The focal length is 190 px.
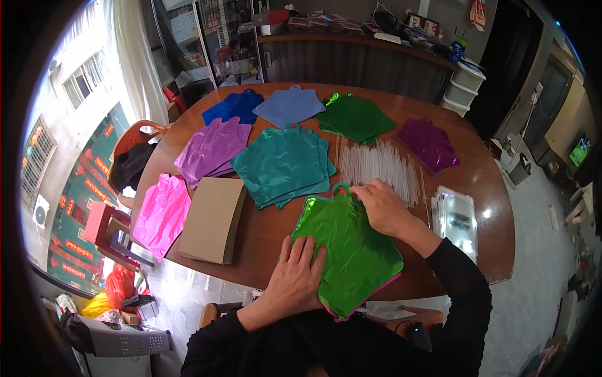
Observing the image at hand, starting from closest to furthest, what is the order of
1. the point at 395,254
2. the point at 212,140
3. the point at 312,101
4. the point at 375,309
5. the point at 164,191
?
1. the point at 395,254
2. the point at 164,191
3. the point at 212,140
4. the point at 312,101
5. the point at 375,309

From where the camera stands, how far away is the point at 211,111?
61.2 centimetres

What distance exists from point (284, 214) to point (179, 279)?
3.934 feet

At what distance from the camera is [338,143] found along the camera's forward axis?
0.511m

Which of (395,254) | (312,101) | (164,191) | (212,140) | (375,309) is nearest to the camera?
(395,254)

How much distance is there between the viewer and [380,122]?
0.557m

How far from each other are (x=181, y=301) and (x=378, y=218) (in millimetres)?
1370

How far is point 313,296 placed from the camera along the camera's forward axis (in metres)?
0.299

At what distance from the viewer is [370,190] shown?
0.363 m

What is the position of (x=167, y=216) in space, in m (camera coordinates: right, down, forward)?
(-0.382, 0.064, 0.385)

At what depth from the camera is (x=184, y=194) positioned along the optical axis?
0.418 meters

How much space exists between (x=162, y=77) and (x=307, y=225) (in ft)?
5.880

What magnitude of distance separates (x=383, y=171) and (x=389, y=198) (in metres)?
0.127

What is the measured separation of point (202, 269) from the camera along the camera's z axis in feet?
1.090

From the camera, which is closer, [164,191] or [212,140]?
[164,191]

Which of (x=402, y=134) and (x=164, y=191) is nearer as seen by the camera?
(x=164, y=191)

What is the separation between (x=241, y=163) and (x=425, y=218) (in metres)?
0.475

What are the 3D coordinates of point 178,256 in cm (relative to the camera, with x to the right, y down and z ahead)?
(-31.0, 14.7, 33.6)

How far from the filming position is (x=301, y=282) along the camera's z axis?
292mm

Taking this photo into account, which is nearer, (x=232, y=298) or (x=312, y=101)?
(x=312, y=101)

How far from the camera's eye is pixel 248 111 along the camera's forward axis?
58.9 centimetres

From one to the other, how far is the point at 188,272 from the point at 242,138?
1079 mm

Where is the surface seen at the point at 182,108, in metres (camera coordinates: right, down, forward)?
(-1.355, -0.846, 1.469)
